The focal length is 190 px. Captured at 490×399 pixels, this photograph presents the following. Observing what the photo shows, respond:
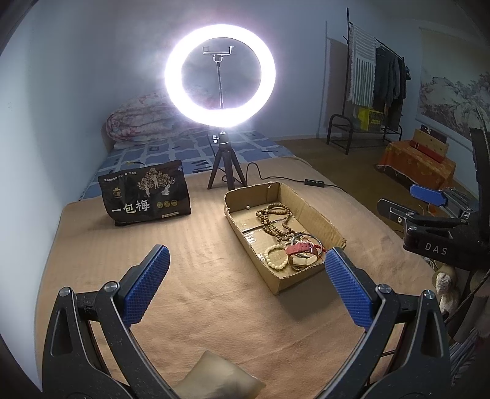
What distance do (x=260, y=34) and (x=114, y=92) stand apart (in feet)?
4.528

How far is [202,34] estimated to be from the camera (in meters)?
0.298

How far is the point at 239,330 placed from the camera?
245 millimetres

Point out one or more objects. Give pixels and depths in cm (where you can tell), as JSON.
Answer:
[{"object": "lit ring light", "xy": [219, 74]}, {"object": "small black tripod", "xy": [227, 172], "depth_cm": 50.0}, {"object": "tan blanket", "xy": [198, 294], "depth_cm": 29.8}, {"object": "black snack bag", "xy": [145, 193], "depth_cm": 42.8}]

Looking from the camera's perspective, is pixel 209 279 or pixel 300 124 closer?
pixel 209 279

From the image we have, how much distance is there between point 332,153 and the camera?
1.782 metres

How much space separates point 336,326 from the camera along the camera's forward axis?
235 mm

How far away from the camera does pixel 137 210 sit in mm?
431

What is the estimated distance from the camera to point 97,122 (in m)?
0.802

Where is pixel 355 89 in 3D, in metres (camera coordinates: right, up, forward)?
(1.155, 1.109, 1.529)

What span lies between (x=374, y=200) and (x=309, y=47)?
5.578 ft

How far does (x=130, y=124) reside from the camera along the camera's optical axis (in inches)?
37.08

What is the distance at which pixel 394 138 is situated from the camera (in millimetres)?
2338

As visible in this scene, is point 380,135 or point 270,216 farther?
point 380,135

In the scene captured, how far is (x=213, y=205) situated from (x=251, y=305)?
0.991 feet

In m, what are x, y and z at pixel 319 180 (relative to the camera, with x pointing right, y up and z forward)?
(0.270, 0.051, 0.653)

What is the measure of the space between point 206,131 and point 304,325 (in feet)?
3.968

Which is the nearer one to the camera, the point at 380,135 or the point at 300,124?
the point at 300,124
